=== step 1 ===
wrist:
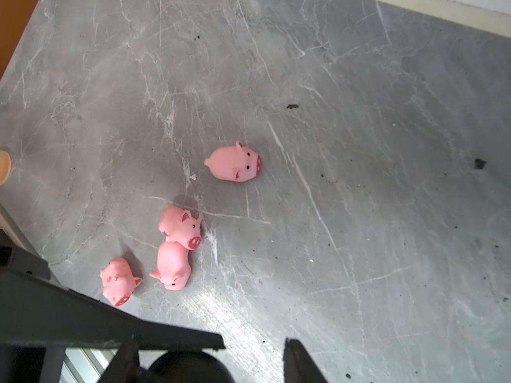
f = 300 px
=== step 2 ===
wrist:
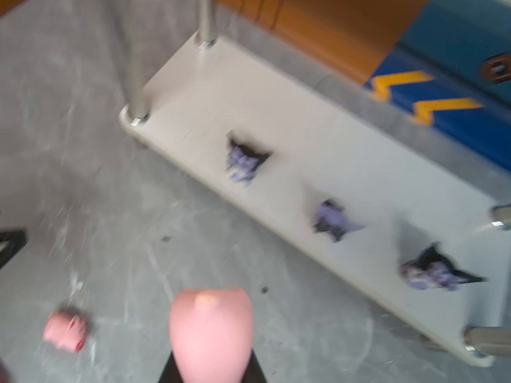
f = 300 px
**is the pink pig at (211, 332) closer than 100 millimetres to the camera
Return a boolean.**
True

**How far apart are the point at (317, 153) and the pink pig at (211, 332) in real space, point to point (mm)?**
351 millimetres.

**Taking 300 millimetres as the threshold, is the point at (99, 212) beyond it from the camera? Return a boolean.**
True

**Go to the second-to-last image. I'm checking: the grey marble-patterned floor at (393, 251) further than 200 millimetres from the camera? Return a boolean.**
True

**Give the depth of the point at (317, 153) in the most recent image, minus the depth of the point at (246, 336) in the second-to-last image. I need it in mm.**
140 millimetres.

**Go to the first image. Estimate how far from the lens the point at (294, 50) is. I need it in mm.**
288 millimetres.

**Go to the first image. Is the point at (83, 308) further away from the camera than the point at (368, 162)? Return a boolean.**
False

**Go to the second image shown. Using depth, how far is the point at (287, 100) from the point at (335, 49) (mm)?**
208 millimetres.

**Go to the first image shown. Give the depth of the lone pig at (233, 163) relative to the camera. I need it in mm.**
263 millimetres.

